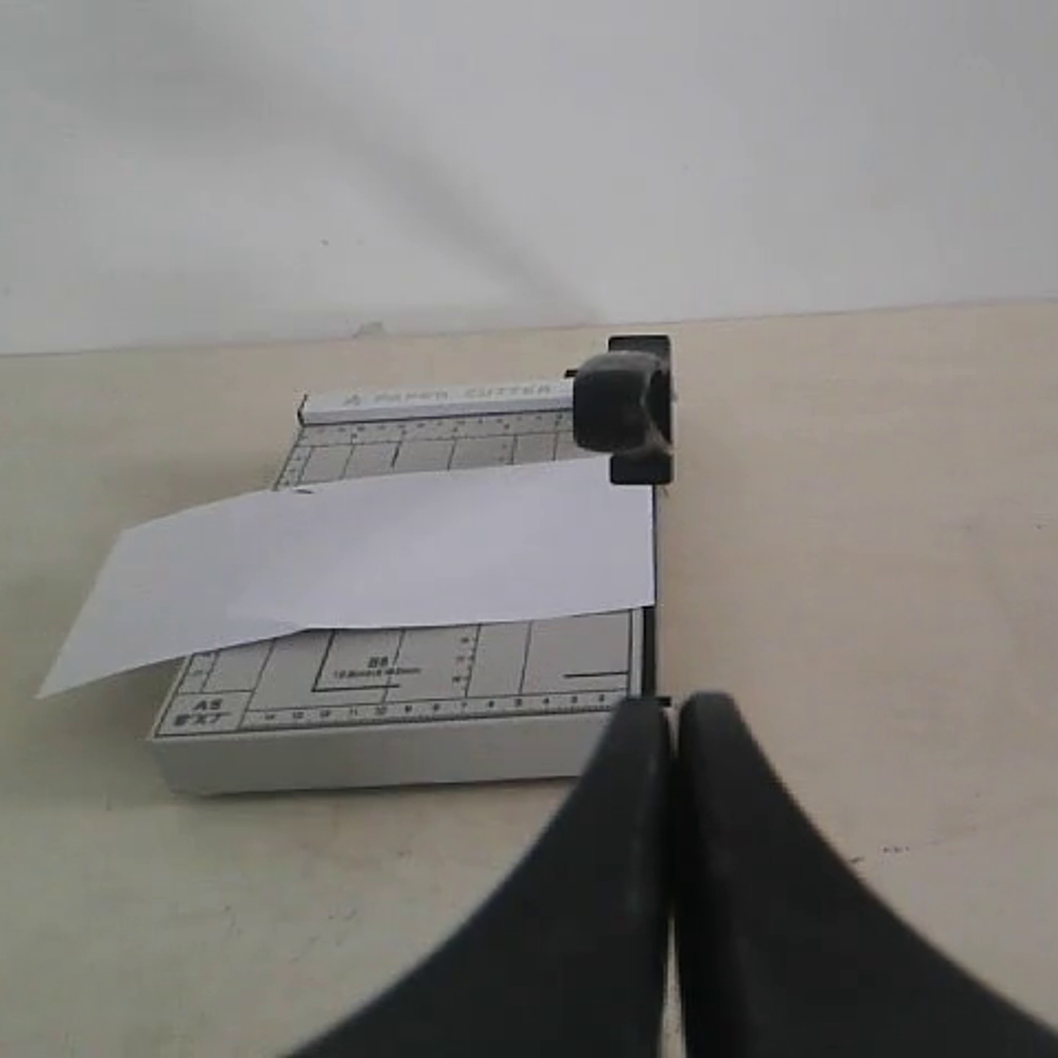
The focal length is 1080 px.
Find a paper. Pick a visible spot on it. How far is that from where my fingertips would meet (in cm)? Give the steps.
Where the fingertips would meet: pixel (673, 771), depth ≈ 12.0 cm
Paper: pixel (532, 541), depth ≈ 46.8 cm
Forward = object depth - fingertip depth = 46.8 - 12.0 = 34.8 cm
Right of the fingertips ≈ -6.3 cm
Down from the fingertips ≈ -0.7 cm
Distance = √(forward² + right² + down²) = √(34.8² + (-6.3)² + (-0.7)²) = 35.4 cm
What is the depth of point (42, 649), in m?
0.49
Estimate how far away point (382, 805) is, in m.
0.41
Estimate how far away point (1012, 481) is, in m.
0.54
